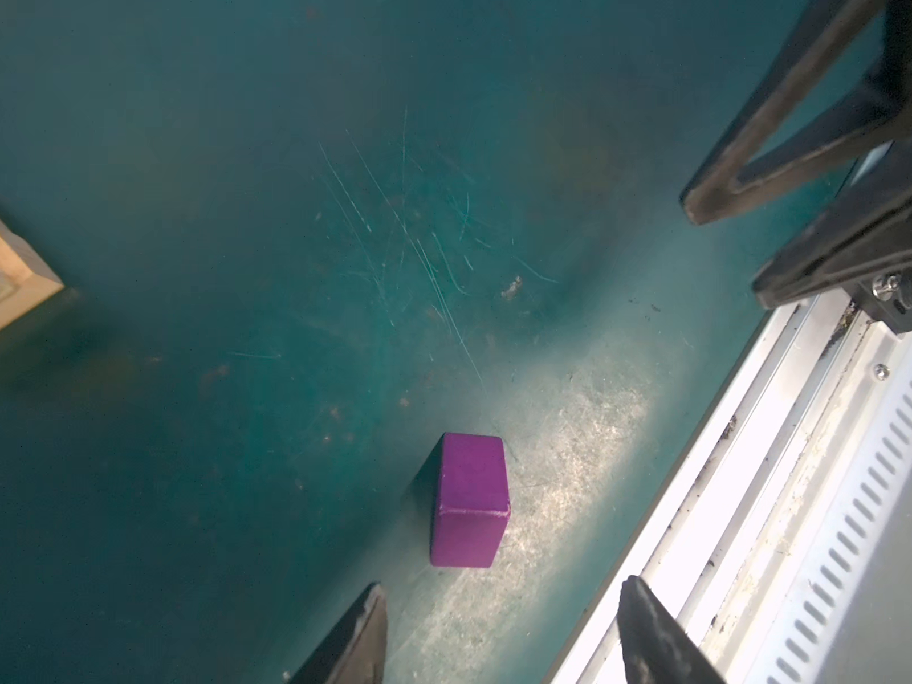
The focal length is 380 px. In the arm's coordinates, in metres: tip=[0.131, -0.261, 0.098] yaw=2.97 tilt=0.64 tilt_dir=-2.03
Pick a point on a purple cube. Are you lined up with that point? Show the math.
Purple cube: pixel (471, 503)
Spot straight below the gripper: (466, 534)
Offset right in the image ≈ 0.001 m
Offset up in the image ≈ 0.011 m
Image right, in the arm's axes = (cos(yaw), sin(yaw)) = (cos(2.97), sin(2.97)) = (-0.985, 0.171)
Image up, in the arm's axes = (-sin(yaw), cos(yaw)) = (-0.171, -0.985)
Move = offset right · image right + offset up · image up = 0.001 · (-0.985, 0.171) + 0.011 · (-0.171, -0.985) = (-0.003, -0.011) m
New position = tip + move = (0.131, -0.261) + (-0.003, -0.011) = (0.128, -0.272) m
Length of the move = √((-0.003)² + (-0.011)²) = 0.011 m
Lined up (within 0.02 m)? 0.011 < 0.02, so yes
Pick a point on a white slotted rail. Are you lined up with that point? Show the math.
White slotted rail: pixel (761, 473)
Spot straight below the gripper: (466, 534)
Offset right in the image ≈ 0.172 m
Offset up in the image ≈ 0.016 m
Image right, in the arm's axes = (cos(yaw), sin(yaw)) = (cos(2.97), sin(2.97)) = (-0.985, 0.171)
Image up, in the arm's axes = (-sin(yaw), cos(yaw)) = (-0.171, -0.985)
Move = offset right · image right + offset up · image up = 0.172 · (-0.985, 0.171) + 0.016 · (-0.171, -0.985) = (-0.172, 0.014) m
New position = tip + move = (0.131, -0.261) + (-0.172, 0.014) = (-0.041, -0.247) m
Length of the move = √((-0.172)² + 0.014²) = 0.173 m
Lined up (within 0.02 m)? 0.173 ≥ 0.02, so no
